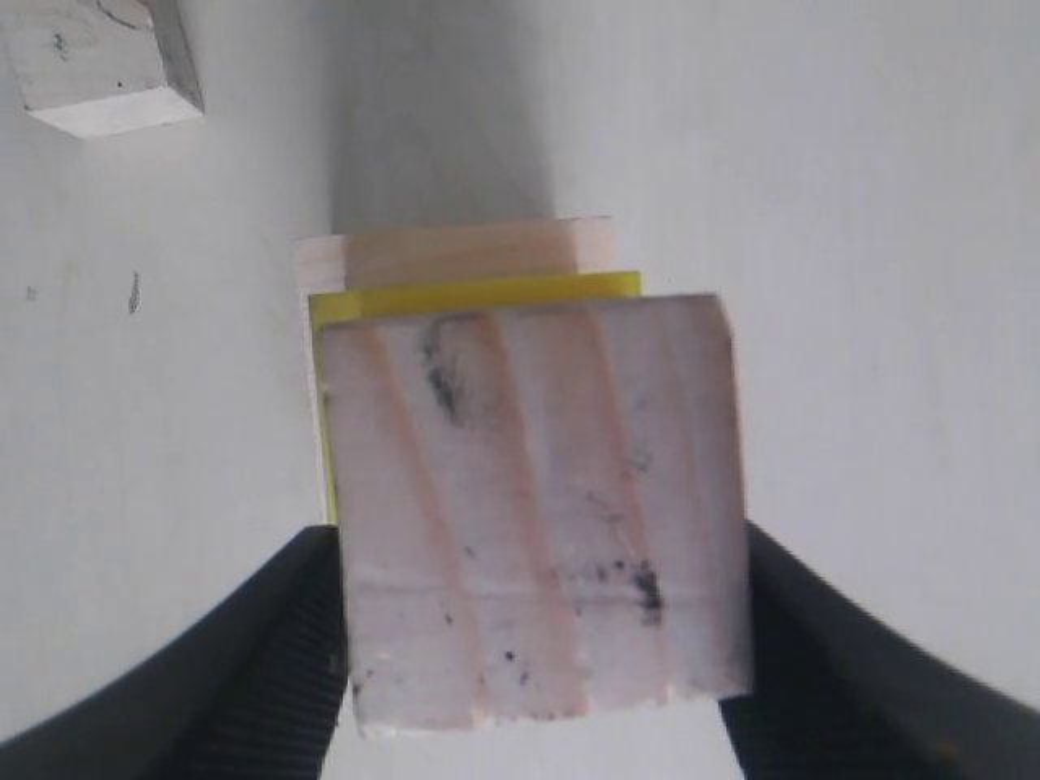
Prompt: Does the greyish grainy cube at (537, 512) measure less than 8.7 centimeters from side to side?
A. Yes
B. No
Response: A

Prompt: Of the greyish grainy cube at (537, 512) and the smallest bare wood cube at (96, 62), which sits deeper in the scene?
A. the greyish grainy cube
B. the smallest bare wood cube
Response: B

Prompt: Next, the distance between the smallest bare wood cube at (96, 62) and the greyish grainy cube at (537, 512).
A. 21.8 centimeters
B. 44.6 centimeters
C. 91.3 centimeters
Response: A

